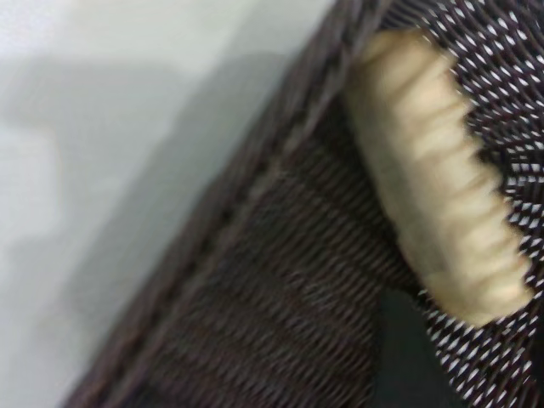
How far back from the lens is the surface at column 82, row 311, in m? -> 0.252 metres
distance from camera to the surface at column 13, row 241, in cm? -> 23.2 centimetres
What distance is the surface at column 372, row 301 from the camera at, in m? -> 0.307 metres
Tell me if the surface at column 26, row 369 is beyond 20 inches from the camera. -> Nope
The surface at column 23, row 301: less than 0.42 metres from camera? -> Yep
